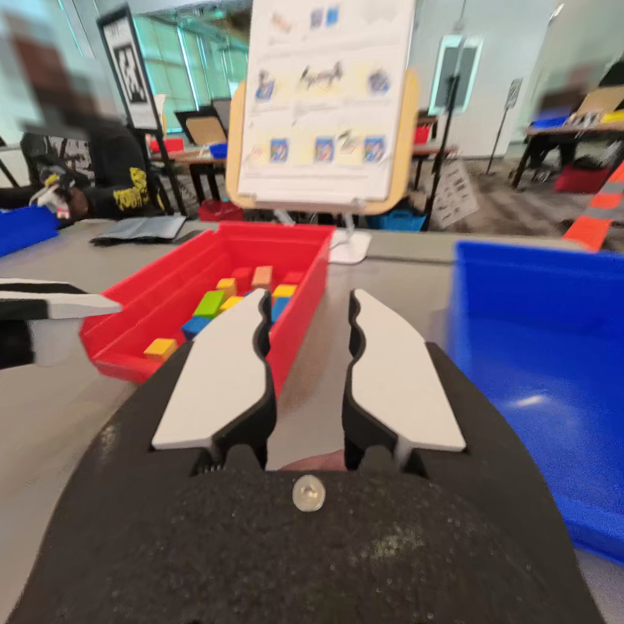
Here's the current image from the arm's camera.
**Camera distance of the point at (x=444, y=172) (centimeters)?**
It's about 204.4 cm away.

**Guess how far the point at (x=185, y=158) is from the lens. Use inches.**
95.7 in.

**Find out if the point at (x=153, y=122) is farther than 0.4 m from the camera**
yes

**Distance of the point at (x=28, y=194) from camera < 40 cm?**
no

